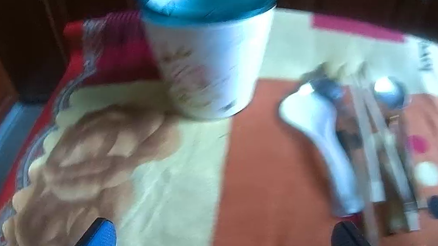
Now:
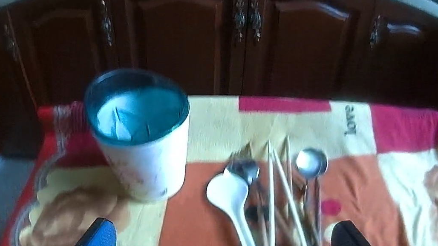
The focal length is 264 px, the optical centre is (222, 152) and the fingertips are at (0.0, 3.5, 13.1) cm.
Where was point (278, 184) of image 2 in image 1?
[364, 108]
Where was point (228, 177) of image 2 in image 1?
[305, 95]
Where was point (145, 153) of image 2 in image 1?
[220, 37]
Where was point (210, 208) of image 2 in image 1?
[288, 130]
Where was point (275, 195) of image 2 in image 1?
[365, 119]
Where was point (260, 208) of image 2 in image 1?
[348, 134]
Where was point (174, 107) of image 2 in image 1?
[252, 0]
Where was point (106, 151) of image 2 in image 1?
[161, 38]
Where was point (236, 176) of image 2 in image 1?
[316, 94]
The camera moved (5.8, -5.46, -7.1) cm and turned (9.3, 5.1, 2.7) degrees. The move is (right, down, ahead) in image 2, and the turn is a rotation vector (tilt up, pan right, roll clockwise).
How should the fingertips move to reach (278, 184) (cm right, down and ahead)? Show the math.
In image 1: (364, 108)
Lens distortion: too large to triangulate
Estimated depth ≈ 35.5 cm
Right of the camera = (x - centre x) · depth / focal length = (278 - 222) · 35.5 / 264 = 7.5 cm
Down from the camera = (y - centre y) · depth / focal length = (184 - 152) · 35.5 / 264 = 4.3 cm
Offset = (right, down, depth) - fingertips = (7.5, 4.3, 35.5) - (0.0, 3.5, 13.1) = (7.5, 0.8, 22.4) cm
Is that point where the fingertips would close? no
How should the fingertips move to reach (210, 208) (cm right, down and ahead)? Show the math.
In image 1: (288, 130)
Lens distortion: small
Corrected for the turn = (288, 130) rotated by (-9.3, -5.1, -2.7) degrees = (263, 170)
Parallax in x = 263 - 210 = 53 px
Pixels from centre = 263 - 222 = 41 px
Depth = (focal length · move right - pixels from centre · move ahead) / parallax = (264 · 5.8 - 41 · (-7.1)) / 53 = (1531.2 - (-291.1)) / 53 = 1822.3 / 53 = 34.4 cm
Right of the camera ≈ -1.6 cm
Down from the camera ≈ 7.5 cm
Offset = (right, down, depth) - fingertips = (-1.6, 7.5, 34.4) - (0.0, 3.5, 13.1) = (-1.6, 4.0, 21.3) cm
Is that point where the fingertips would close? no
